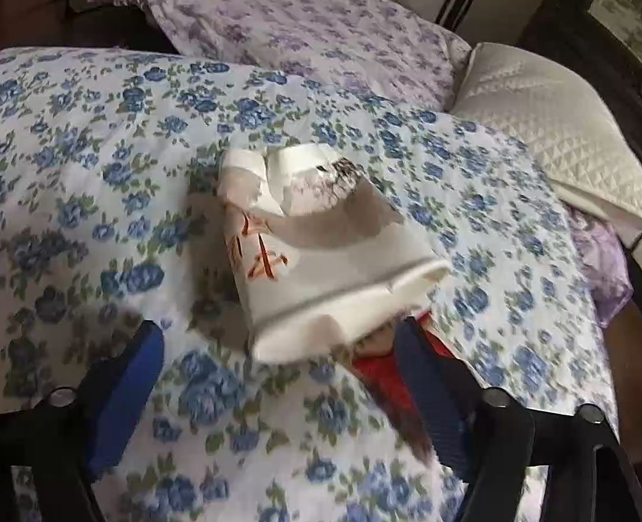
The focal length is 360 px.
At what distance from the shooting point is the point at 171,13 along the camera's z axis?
0.587 metres

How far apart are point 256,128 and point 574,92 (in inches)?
29.26

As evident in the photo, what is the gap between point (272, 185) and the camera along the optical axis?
14.3 cm

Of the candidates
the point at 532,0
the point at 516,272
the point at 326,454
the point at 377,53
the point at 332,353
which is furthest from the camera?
the point at 532,0

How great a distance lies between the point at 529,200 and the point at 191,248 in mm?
246

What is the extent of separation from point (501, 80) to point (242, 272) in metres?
0.754

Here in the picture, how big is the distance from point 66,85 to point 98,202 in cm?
10.2

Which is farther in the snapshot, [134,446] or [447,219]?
[447,219]

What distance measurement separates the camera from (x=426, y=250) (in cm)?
12.7

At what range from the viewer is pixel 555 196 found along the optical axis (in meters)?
0.269

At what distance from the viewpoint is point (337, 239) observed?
0.131 metres

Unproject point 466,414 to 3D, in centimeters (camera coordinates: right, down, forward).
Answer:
(3.4, 3.6, 7.5)

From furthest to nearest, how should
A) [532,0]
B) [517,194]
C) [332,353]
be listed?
1. [532,0]
2. [517,194]
3. [332,353]

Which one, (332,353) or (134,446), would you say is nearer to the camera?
(134,446)

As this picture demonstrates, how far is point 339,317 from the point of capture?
0.106m

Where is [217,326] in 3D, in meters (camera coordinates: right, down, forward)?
(-0.040, 0.026, 0.135)

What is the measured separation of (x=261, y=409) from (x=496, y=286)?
0.147m

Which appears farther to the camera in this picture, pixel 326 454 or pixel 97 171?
pixel 97 171

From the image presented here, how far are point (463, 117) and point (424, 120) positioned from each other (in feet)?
1.114

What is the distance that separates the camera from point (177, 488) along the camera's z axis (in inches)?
3.95

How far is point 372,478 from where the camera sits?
12.3 centimetres

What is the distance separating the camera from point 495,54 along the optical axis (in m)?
0.742

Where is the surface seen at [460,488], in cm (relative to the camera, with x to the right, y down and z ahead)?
(6.4, 10.1, 12.9)
